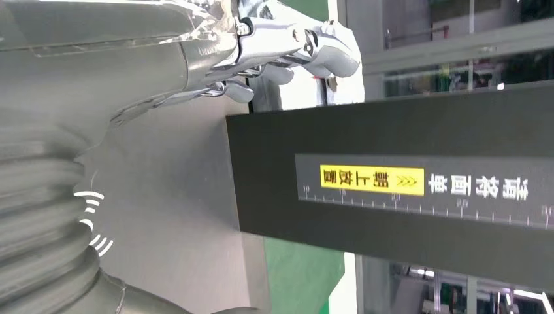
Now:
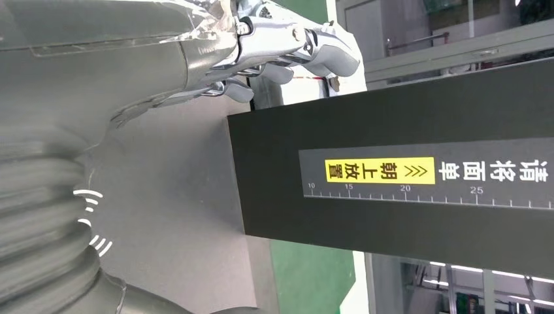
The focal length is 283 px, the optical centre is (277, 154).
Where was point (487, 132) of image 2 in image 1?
[475, 149]
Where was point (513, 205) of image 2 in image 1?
[495, 218]
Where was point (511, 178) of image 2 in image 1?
[494, 193]
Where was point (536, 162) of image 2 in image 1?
[518, 180]
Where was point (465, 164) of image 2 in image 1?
[453, 177]
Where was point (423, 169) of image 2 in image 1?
[413, 179]
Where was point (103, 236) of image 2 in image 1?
[104, 236]
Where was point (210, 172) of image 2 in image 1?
[208, 172]
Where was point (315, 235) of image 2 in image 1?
[309, 236]
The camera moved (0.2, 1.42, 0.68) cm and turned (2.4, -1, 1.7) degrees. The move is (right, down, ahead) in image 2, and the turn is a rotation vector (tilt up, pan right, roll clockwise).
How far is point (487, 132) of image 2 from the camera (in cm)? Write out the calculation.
Match in image 1: (475, 149)
Lens distortion: small
With the camera's turn undone = (475, 149) rotated by (-2.4, 1, -1.7) degrees = (482, 155)
Parallax in y = 155 − 132 = 23 px
Pixels from centre = 155 − 154 = 1 px
Depth = (focal length × move down − pixels from centre × move ahead) ÷ parallax = (283 × 1.42 − 1 × 0.68) ÷ 23 = (401.86 − 0.68) ÷ 23 = 401.18 ÷ 23 = 17.4 cm
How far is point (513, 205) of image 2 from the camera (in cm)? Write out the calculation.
Match in image 1: (495, 218)
Lens distortion: small
With the camera's turn undone = (495, 218) rotated by (-2.4, 1, -1.7) degrees = (507, 225)
Parallax in y = 225 − 205 = 20 px
Pixels from centre = 225 − 154 = 71 px
Depth = (focal length × move down − pixels from centre × move ahead) ÷ parallax = (283 × 1.42 − 71 × 0.68) ÷ 20 = (401.86 − 48.28) ÷ 20 = 353.58 ÷ 20 = 17.7 cm
